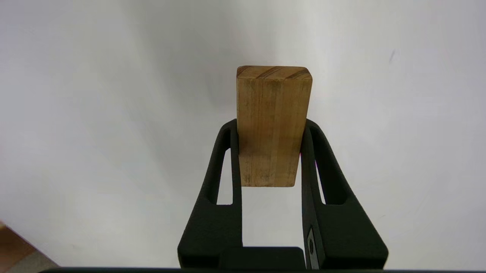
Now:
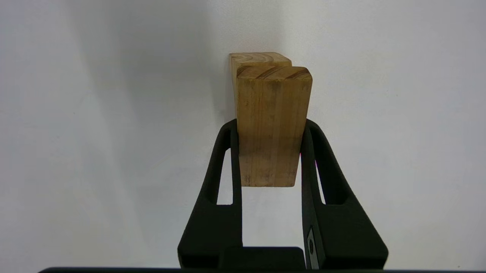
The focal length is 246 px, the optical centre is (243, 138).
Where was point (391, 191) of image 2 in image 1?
out of view
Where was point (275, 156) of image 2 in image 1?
moved
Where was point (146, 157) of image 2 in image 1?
out of view
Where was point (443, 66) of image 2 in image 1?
out of view
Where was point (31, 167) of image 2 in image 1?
out of view
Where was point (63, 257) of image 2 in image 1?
[41, 57]
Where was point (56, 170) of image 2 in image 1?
out of view
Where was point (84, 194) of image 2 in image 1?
out of view
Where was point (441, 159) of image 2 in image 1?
out of view
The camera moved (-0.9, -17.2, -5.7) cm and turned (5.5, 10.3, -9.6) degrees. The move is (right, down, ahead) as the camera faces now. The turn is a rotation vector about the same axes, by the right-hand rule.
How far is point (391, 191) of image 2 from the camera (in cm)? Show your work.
In image 1: out of view, so can't triangulate
Depth ≈ 25.5 cm
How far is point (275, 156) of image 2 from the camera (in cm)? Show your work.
In image 1: it moved, so can't triangulate
Depth ≈ 12.5 cm
